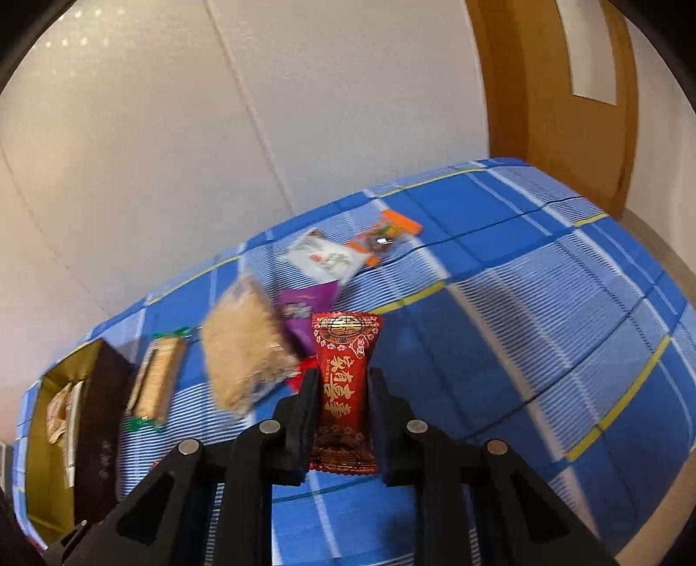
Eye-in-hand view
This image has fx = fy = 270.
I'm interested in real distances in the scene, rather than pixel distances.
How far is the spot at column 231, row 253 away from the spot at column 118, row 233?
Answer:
7.7 inches
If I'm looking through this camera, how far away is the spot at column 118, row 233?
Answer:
11.1 inches
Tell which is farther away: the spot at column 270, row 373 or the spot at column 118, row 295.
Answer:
The spot at column 118, row 295
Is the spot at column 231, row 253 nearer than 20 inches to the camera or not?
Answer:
Yep
